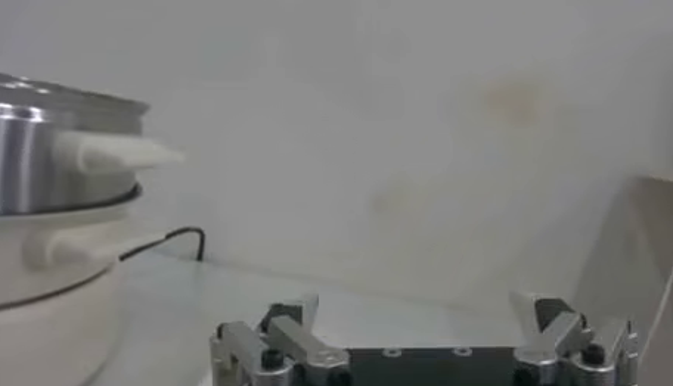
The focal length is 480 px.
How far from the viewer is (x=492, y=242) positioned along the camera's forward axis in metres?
0.68

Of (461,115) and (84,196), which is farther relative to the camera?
(461,115)

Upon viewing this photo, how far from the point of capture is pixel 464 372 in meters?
0.15

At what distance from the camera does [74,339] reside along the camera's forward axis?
1.162 feet

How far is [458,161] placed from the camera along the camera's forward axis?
2.178ft

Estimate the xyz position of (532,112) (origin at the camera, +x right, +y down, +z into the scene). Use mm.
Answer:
(275, -113, 650)

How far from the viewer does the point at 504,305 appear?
0.69 meters

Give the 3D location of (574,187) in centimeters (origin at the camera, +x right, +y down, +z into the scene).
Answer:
(34.5, -0.7, 66.3)

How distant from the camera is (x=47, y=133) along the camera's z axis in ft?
0.99

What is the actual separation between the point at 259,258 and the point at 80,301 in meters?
0.35

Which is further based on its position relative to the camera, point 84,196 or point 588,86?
point 588,86

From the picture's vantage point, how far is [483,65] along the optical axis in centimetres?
64.5

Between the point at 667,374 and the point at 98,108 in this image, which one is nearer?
the point at 98,108

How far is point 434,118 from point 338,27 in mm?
179

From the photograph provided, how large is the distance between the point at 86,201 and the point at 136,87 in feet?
1.32

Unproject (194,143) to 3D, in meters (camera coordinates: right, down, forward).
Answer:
(-0.191, -0.067, 0.683)

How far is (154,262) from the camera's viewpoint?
67.6cm

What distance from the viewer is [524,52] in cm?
64.1

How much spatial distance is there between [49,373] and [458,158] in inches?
20.05

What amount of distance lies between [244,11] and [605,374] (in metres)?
0.65

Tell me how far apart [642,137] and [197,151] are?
2.074ft
